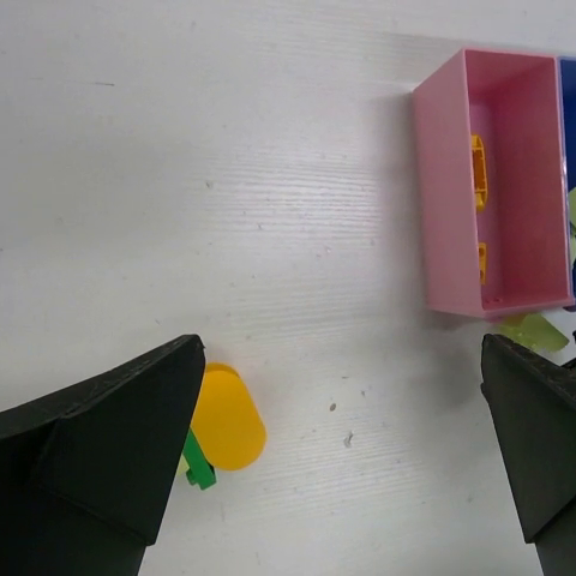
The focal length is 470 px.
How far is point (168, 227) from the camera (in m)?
0.296
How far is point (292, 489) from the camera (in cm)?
32.8
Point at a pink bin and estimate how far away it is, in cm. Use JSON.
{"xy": [499, 96], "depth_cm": 35.9}
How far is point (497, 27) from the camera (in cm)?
37.8
